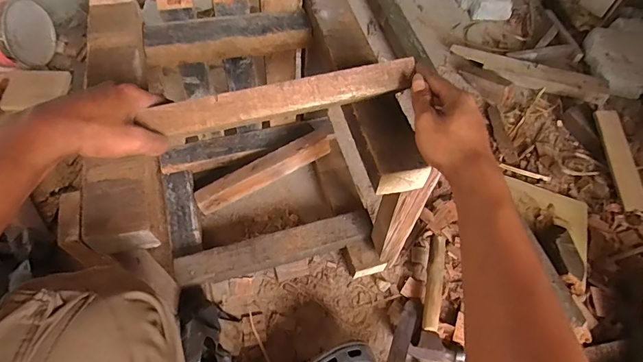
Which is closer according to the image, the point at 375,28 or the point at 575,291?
the point at 575,291

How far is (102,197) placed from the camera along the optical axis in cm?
41.1

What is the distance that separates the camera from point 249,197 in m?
0.847

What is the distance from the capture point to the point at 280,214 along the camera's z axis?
827mm

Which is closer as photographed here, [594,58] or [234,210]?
[234,210]

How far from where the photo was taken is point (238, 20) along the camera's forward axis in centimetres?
61.0

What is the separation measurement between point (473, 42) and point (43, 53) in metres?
1.144

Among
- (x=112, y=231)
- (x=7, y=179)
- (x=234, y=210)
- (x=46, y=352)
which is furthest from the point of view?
(x=234, y=210)

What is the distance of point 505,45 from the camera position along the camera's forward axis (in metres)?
1.127

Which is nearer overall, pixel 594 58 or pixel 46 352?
pixel 46 352

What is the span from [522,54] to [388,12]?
1.260ft

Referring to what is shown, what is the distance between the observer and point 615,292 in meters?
0.774

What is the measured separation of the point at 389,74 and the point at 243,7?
0.985 feet

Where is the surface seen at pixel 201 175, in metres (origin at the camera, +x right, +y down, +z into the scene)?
(-0.261, -0.011, 0.870)

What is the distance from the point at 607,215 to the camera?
849mm

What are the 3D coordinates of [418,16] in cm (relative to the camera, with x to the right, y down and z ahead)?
(29.1, -49.3, 120.3)

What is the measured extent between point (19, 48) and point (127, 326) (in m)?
1.004

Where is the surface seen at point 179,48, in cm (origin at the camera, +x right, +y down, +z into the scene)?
(-20.6, -19.2, 58.1)

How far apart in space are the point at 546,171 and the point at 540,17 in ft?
1.881

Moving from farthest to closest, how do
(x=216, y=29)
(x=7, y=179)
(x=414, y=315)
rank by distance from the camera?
(x=414, y=315)
(x=216, y=29)
(x=7, y=179)

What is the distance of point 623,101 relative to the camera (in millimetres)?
1045

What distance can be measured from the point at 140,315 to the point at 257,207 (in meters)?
0.567

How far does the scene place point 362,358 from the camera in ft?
1.944
